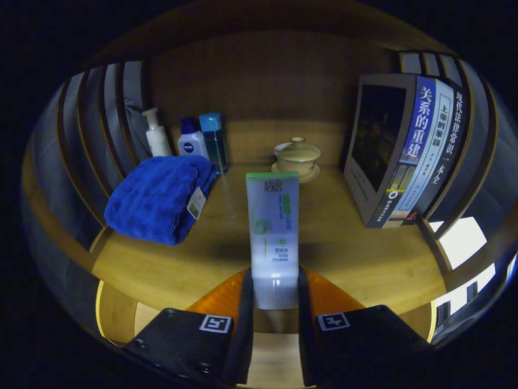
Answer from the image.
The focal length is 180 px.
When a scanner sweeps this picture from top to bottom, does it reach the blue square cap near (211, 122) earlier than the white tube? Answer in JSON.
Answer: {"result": "yes"}
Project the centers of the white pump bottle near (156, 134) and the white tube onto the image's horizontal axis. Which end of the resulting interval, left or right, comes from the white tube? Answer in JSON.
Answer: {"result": "right"}
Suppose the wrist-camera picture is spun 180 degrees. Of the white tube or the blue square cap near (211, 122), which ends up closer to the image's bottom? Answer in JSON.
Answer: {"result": "the blue square cap"}
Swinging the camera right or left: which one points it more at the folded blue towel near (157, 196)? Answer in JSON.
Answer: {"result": "left"}
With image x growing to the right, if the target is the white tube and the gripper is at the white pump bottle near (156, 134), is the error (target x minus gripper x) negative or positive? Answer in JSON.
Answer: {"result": "positive"}
